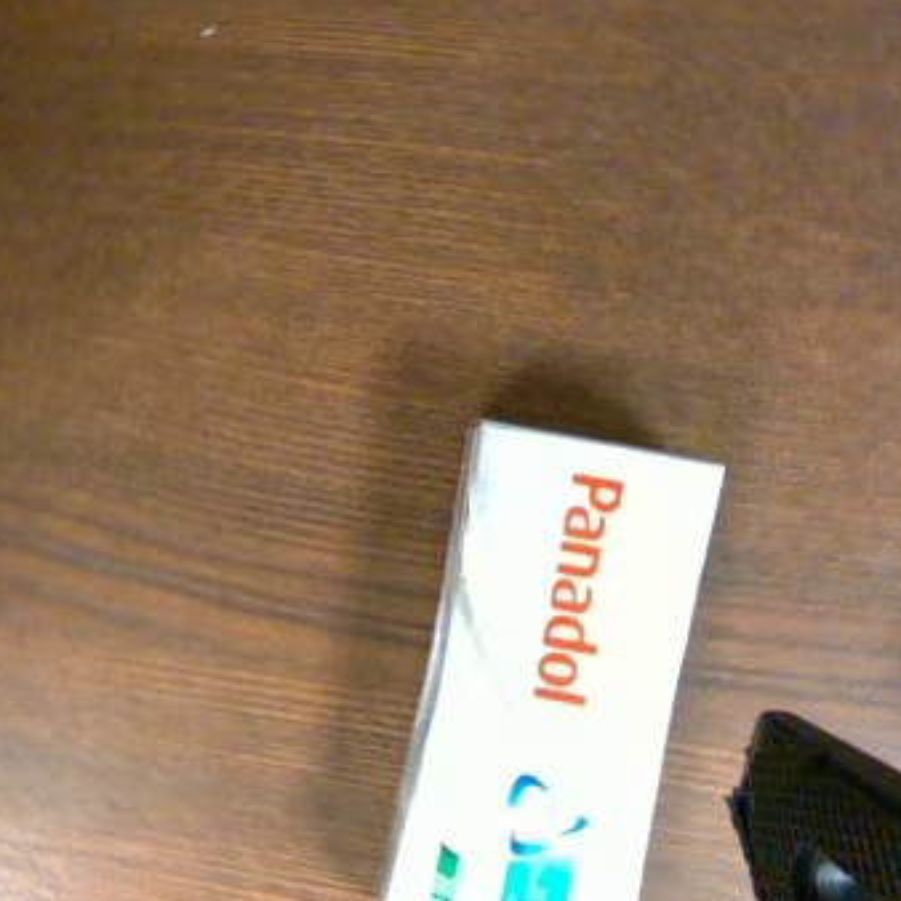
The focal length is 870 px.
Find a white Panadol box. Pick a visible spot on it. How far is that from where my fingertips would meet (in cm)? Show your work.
Where the fingertips would meet: at (324, 763), depth ≈ 9.5 cm
White Panadol box: at (585, 513), depth ≈ 17.2 cm
Forward = object depth - fingertip depth = 17.2 - 9.5 = 7.7 cm
Right of the fingertips ≈ 5.1 cm
Down from the fingertips ≈ -2.3 cm
Distance = √(forward² + right² + down²) = √(7.7² + 5.1² + (-2.3)²) = 9.5 cm
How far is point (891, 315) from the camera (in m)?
0.201
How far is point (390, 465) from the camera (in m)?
0.211
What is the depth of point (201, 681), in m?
0.215
